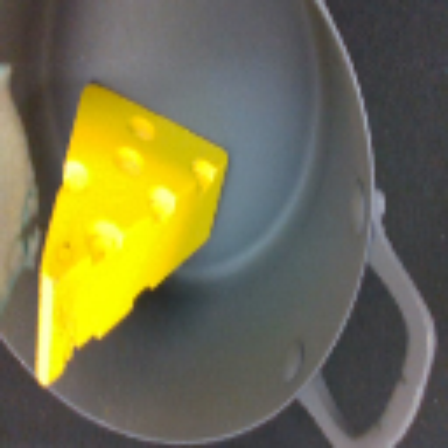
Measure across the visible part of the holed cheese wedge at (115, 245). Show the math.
Real span ~ 4.7 cm
Edge pixels: (51, 230), (180, 262)
Span in pixels = sqrt((180 - 51)**2 + (262 - 230)**2) = 133 px
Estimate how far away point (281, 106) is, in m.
0.161
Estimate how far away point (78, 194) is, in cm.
13.4
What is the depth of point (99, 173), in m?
0.140
